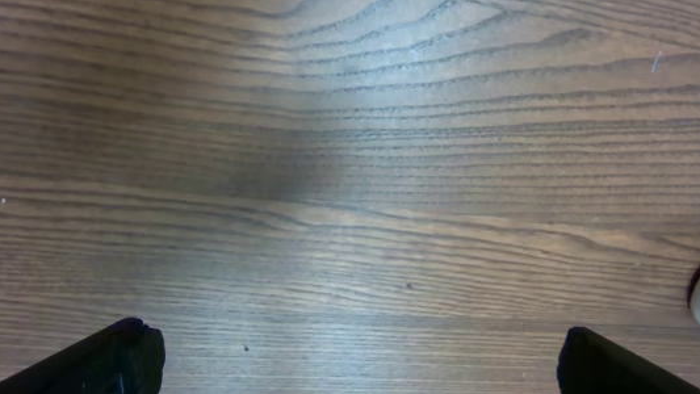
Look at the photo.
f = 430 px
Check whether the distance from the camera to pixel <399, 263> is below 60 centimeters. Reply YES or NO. YES
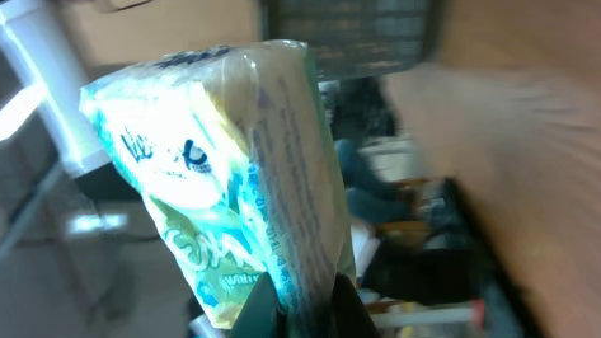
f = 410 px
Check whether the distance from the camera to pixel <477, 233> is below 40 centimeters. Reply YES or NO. NO
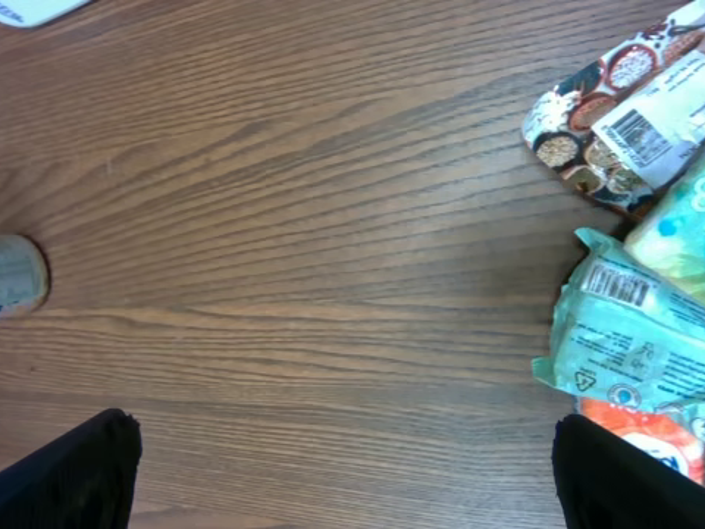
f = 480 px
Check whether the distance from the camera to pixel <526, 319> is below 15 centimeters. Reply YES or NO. NO
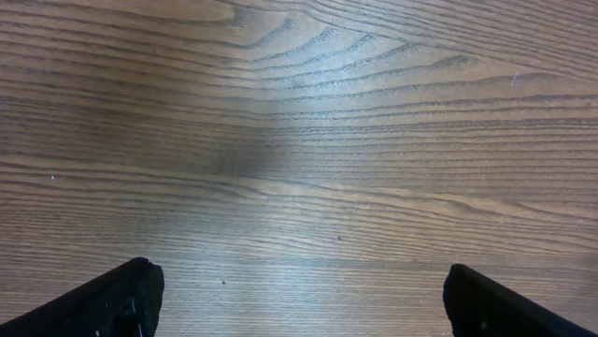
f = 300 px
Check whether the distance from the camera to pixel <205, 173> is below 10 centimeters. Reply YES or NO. NO
